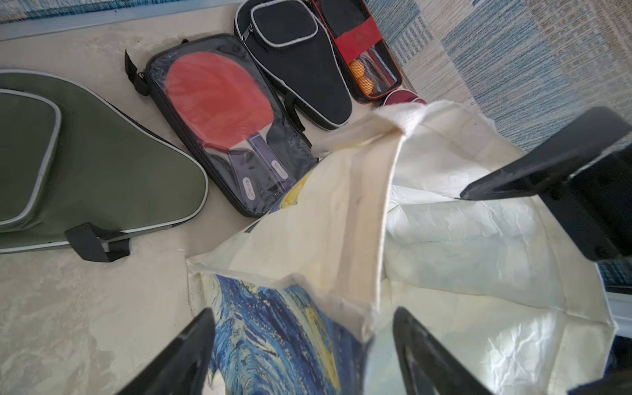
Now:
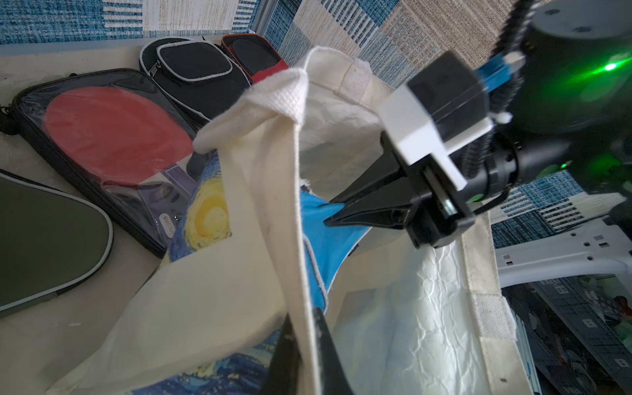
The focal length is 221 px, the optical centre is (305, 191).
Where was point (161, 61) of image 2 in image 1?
[253, 24]
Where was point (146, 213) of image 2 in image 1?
[233, 175]
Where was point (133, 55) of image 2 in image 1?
[229, 16]
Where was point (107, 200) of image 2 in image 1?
[206, 159]
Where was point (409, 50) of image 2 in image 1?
[544, 14]
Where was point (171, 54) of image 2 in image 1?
[262, 15]
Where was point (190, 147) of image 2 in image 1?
[270, 117]
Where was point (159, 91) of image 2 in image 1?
[250, 57]
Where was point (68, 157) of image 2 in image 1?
[181, 119]
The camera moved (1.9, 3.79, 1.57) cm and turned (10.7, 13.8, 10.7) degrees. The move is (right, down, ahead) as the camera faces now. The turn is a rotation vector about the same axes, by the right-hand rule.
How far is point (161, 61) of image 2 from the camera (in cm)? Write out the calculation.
In image 1: (253, 24)
Lens distortion: small, but non-square pixels can throw off triangulation
Depth by eye ≈ 37.7 cm
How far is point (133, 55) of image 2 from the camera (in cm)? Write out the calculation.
In image 1: (229, 16)
Lens distortion: small, but non-square pixels can throw off triangulation
Depth by eye ≈ 40.5 cm
